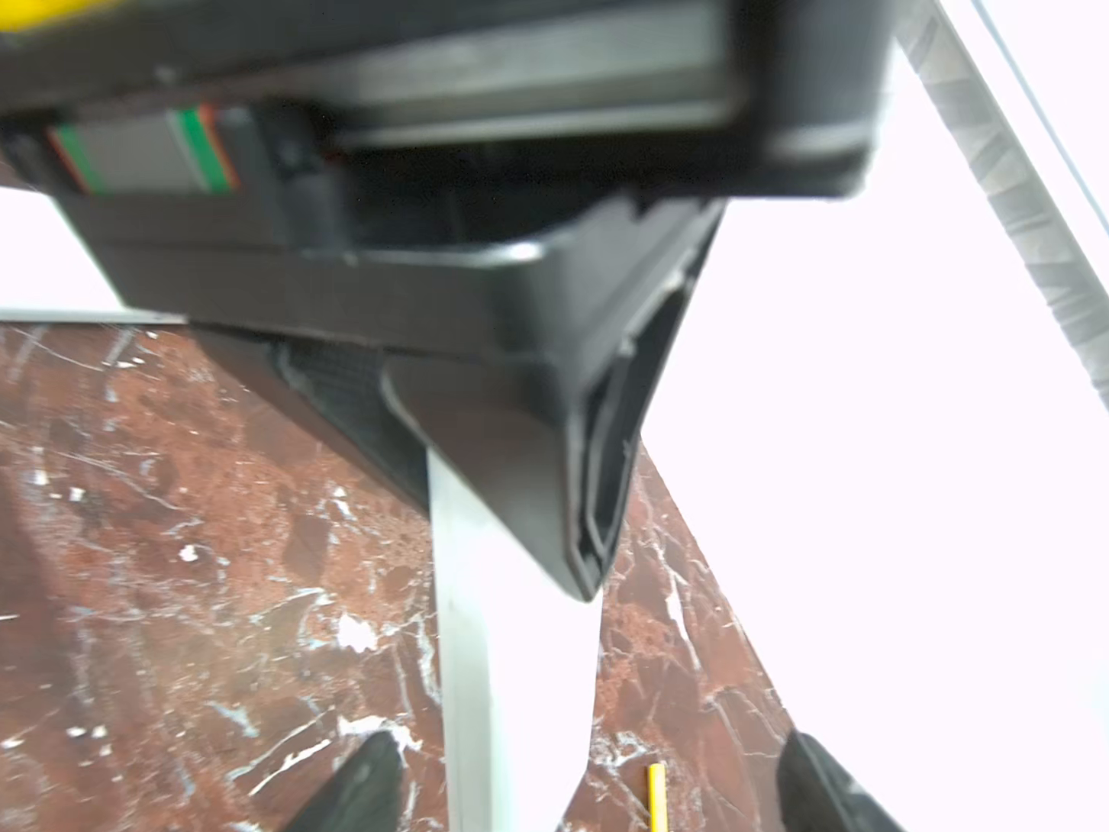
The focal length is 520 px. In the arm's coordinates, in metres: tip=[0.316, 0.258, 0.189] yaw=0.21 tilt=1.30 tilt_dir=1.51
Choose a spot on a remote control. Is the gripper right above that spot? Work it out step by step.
Remote control: at (512, 697)
Where the gripper would land: (487, 785)
Error right in the image ≈ -0.007 m (measured in the arm's xy plane; from this camera angle, the point appears right of the landing spot)
Error up in the image ≈ 0.012 m
Image right, in the arm's axes = (cos(yaw), sin(yaw)) = (cos(0.21), sin(0.21)) = (0.978, 0.208)
Image up, in the arm's axes = (-sin(yaw), cos(yaw)) = (-0.208, 0.978)
Move = error right * image right + error up * image up = -0.007 * (0.978, 0.208) + 0.012 * (-0.208, 0.978) = (-0.009, 0.010) m
Goal = tip + move = (0.316, 0.258) + (-0.009, 0.010) = (0.307, 0.268) m
Distance to move = sqrt((-0.009)^2 + 0.010^2) = 0.013 m
Lined up (within 0.02 m)? 0.013 < 0.02, so yes
